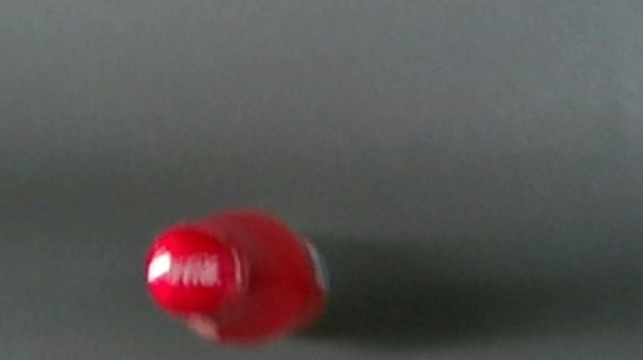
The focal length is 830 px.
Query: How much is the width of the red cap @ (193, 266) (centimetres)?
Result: 2.8 centimetres
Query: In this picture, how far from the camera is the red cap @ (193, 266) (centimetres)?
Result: 24.6 centimetres
